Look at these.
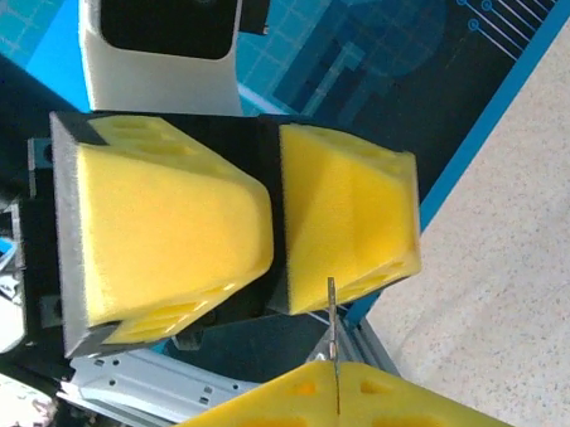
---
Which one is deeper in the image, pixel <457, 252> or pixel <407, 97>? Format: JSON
{"answer": "pixel <407, 97>"}
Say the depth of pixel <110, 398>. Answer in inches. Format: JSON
{"answer_in": 18.5}
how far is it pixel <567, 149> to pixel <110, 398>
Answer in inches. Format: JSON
{"answer_in": 21.4}
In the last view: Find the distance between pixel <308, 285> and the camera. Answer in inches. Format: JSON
{"answer_in": 5.4}
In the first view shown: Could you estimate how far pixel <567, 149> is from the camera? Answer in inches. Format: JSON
{"answer_in": 21.0}
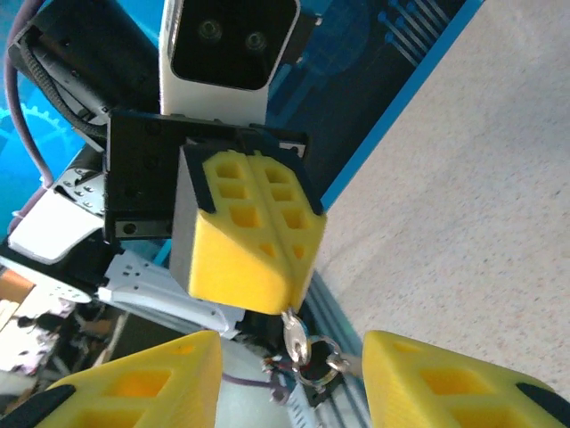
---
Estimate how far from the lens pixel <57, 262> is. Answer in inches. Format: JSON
{"answer_in": 16.3}
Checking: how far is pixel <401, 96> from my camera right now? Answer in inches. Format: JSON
{"answer_in": 30.8}
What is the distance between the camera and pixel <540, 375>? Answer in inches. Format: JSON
{"answer_in": 12.3}
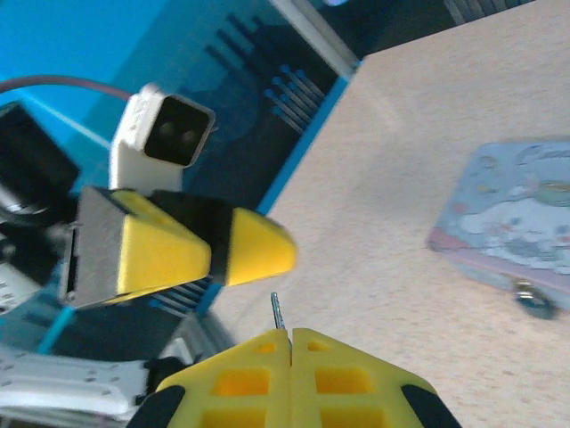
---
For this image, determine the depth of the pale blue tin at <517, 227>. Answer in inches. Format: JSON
{"answer_in": 11.5}
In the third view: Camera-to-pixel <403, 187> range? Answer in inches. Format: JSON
{"answer_in": 20.5}
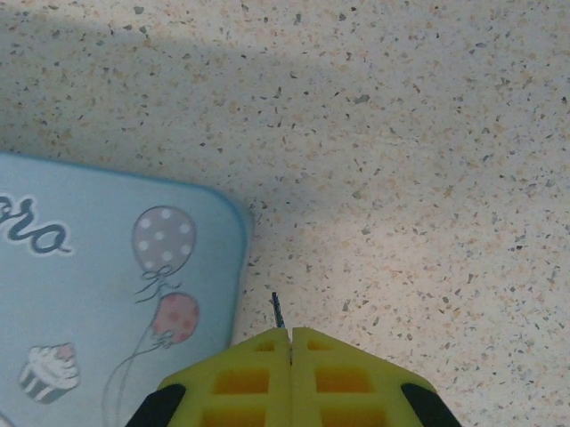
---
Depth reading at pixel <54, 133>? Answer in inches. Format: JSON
{"answer_in": 6.2}
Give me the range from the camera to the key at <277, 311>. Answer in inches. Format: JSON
{"answer_in": 6.3}
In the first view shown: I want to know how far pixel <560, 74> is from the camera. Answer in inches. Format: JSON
{"answer_in": 24.5}
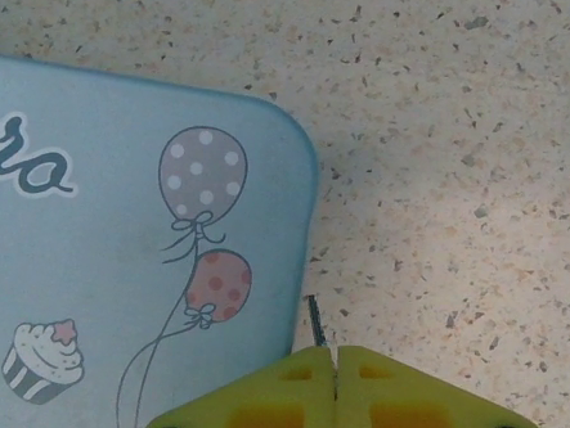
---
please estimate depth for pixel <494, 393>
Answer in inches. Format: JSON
{"answer_in": 6.4}
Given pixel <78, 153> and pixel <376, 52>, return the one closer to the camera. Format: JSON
{"answer": "pixel <78, 153>"}
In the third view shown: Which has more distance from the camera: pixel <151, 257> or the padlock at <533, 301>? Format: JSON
{"answer": "padlock at <533, 301>"}
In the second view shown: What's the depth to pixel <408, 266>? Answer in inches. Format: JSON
{"answer_in": 19.8}
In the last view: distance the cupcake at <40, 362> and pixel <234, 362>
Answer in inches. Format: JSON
{"answer_in": 1.4}
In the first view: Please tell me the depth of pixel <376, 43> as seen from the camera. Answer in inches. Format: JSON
{"answer_in": 29.3}
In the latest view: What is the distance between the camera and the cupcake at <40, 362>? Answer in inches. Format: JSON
{"answer_in": 3.9}
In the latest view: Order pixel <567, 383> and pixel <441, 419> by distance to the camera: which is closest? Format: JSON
{"answer": "pixel <441, 419>"}
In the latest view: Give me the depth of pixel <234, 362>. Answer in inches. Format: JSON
{"answer_in": 3.9}
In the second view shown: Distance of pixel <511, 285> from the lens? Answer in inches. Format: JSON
{"answer_in": 14.7}
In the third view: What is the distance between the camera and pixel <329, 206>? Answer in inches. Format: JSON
{"answer_in": 25.1}
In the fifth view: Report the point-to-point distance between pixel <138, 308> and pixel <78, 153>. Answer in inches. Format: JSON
{"answer_in": 1.2}
